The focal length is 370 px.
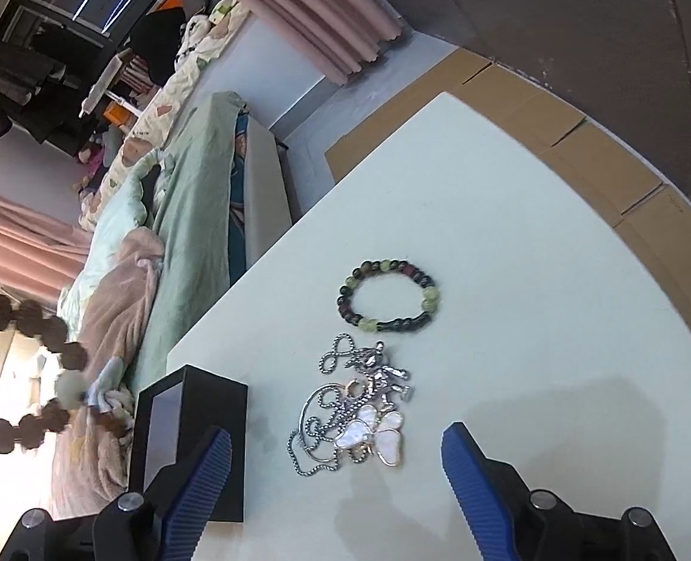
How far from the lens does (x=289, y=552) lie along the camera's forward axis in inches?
7.29

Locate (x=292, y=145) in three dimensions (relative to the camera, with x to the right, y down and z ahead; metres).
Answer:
(-0.243, -0.650, 1.662)

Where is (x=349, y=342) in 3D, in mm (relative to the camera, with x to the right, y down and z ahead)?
(2, 40, 236)

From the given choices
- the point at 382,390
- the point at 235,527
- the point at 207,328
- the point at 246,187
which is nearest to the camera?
the point at 382,390

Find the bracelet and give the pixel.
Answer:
(14, 364)

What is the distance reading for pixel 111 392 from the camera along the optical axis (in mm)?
470

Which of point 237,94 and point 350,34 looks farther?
point 237,94

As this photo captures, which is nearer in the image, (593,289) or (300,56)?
(593,289)

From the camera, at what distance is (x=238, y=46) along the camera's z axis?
137.7 centimetres

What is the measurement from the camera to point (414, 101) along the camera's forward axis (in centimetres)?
115.0

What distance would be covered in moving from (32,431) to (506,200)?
0.277 meters

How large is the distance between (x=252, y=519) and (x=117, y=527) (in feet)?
0.668

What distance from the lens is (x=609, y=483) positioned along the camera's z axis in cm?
10.0

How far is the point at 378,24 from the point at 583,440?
1.704m

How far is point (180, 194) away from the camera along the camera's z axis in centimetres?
81.2

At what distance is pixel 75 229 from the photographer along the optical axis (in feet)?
5.809

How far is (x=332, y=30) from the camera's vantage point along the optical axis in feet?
4.252

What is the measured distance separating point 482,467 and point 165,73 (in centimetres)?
207.8
